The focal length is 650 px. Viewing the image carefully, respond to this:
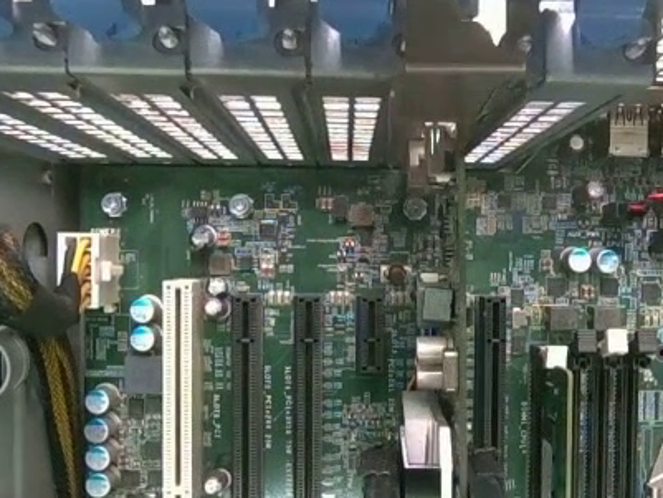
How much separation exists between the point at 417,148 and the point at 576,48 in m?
0.067

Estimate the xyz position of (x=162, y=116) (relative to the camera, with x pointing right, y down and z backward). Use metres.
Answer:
(-0.037, -0.029, -0.148)

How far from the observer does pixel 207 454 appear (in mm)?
220

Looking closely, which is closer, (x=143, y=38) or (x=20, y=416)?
(x=143, y=38)

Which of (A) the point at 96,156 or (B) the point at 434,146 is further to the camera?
(A) the point at 96,156

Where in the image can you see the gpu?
[429,435]

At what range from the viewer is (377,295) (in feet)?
0.722

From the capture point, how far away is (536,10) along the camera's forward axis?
112 mm

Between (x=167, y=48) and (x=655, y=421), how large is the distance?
0.648 ft

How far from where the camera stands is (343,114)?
14.5cm

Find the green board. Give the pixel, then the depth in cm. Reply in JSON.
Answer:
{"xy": [645, 310], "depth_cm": 21.7}

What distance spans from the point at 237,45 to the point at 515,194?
13.3cm

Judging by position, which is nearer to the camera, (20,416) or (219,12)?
(219,12)

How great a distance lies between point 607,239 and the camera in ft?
0.717

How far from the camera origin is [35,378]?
0.205 metres

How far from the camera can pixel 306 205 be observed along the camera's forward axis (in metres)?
0.222

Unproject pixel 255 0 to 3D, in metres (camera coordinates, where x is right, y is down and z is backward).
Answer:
(-0.011, -0.038, -0.102)

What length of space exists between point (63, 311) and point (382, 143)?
0.094 m

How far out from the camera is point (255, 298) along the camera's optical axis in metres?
0.216
